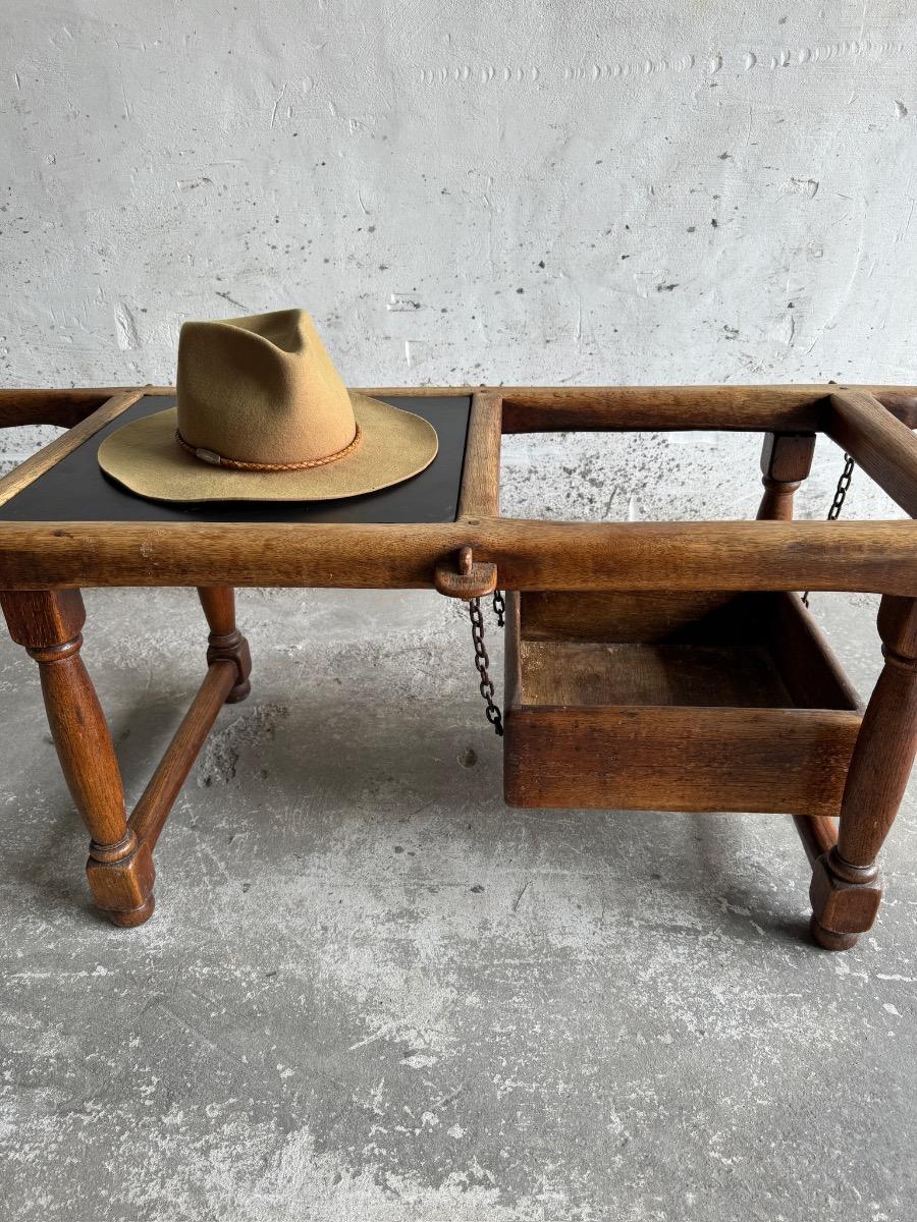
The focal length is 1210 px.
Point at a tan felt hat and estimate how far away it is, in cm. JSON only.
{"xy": [265, 422], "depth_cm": 118.6}
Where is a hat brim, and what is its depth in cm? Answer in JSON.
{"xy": [330, 482], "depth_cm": 118.4}
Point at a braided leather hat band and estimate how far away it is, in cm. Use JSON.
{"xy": [265, 464], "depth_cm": 119.8}
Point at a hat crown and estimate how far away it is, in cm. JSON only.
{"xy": [262, 390], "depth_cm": 118.5}
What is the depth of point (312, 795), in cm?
151.8
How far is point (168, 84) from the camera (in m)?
1.765
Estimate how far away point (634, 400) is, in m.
1.414
